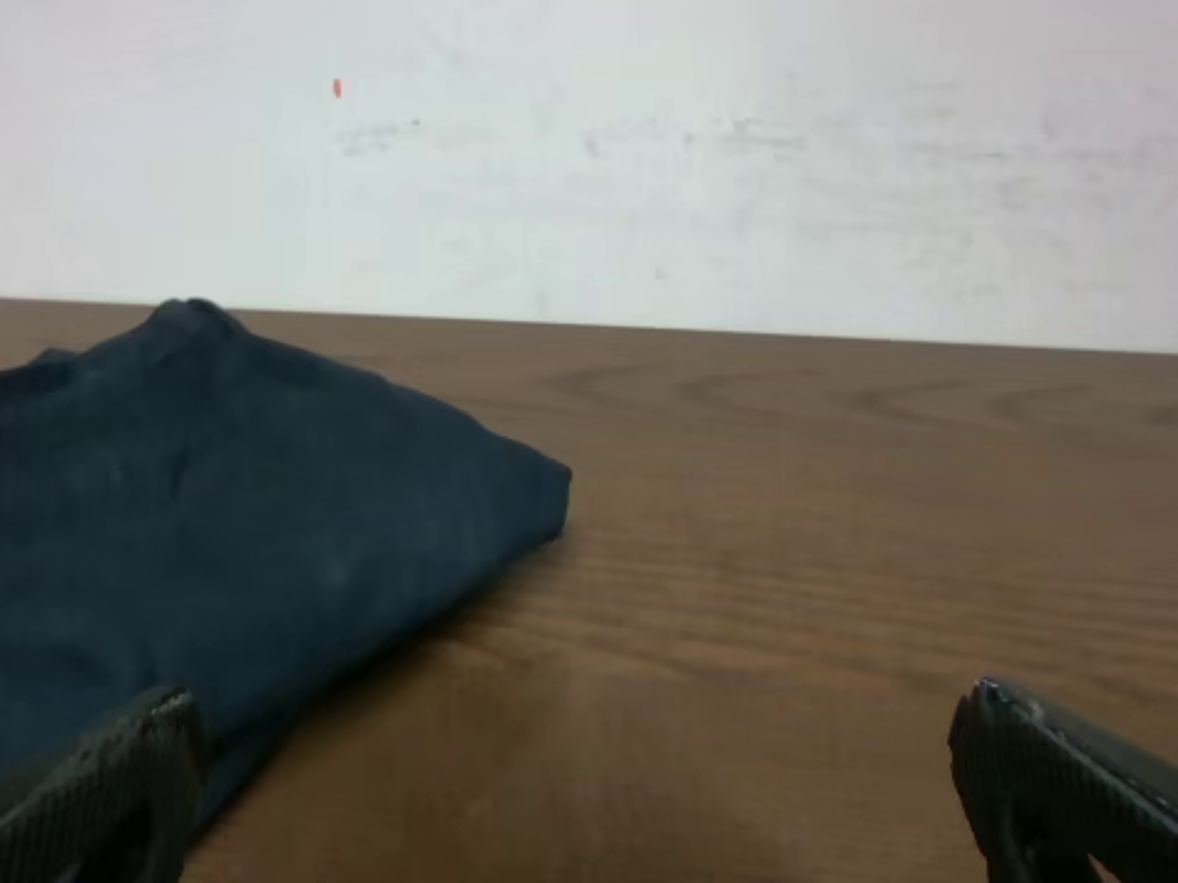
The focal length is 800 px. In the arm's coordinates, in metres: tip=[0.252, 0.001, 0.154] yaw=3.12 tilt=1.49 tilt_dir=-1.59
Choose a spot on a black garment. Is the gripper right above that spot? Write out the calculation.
Black garment: pixel (180, 511)
Spot straight below the gripper: below the image
Offset right in the image ≈ -0.135 m
Offset up in the image ≈ 0.159 m
Image right, in the arm's axes = (cos(yaw), sin(yaw)) = (cos(3.12), sin(3.12)) = (-1.000, 0.022)
Image up, in the arm's axes = (-sin(yaw), cos(yaw)) = (-0.022, -1.000)
Move = offset right · image right + offset up · image up = -0.135 · (-1.000, 0.022) + 0.159 · (-0.022, -1.000) = (0.132, -0.162) m
Target = tip + move = (0.252, 0.001) + (0.132, -0.162) = (0.384, -0.161) m
Length of the move = √(0.132² + (-0.162)²) = 0.209 m
Lined up (within 0.02 m)? 0.209 ≥ 0.02, so no
